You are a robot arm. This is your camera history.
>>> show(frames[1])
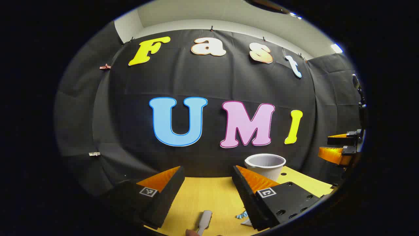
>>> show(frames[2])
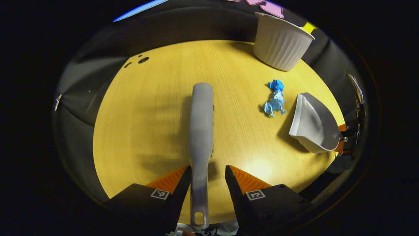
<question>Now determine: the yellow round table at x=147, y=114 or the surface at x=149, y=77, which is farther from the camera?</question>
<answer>The surface at x=149, y=77</answer>
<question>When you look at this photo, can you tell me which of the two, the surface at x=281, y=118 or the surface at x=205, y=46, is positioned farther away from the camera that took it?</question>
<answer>The surface at x=205, y=46</answer>
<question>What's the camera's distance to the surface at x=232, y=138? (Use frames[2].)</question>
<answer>6.9in</answer>
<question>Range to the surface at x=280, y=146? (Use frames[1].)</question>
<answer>18.5in</answer>
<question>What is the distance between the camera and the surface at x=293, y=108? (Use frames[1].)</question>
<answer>17.9in</answer>
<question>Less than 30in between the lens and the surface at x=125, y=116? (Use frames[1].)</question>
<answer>Yes</answer>
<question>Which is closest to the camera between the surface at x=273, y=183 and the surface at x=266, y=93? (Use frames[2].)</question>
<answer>The surface at x=273, y=183</answer>
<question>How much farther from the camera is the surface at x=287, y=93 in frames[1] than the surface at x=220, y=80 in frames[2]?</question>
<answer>8.8in</answer>
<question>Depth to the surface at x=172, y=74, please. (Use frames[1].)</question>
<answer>15.0in</answer>
